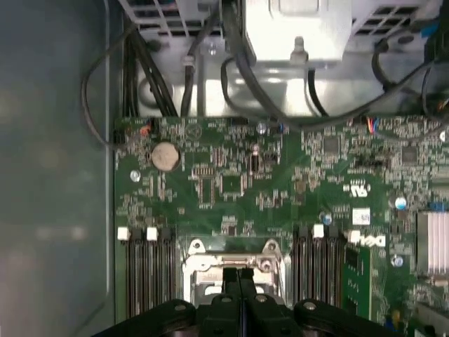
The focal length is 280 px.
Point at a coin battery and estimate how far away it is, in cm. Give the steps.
Pixel: (165, 156)
Edges: (155, 145), (176, 166)
Size in the image = √((176 - 155)² + (166 - 145)²) = 30 px
Real size ≈ 2.2 cm
Distance = focal length × real size / size in the image = 280 × 2.2 / 30 = 20.5 cm
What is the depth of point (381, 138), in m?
0.205
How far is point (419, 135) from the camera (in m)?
0.205
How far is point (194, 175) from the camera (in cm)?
20.8
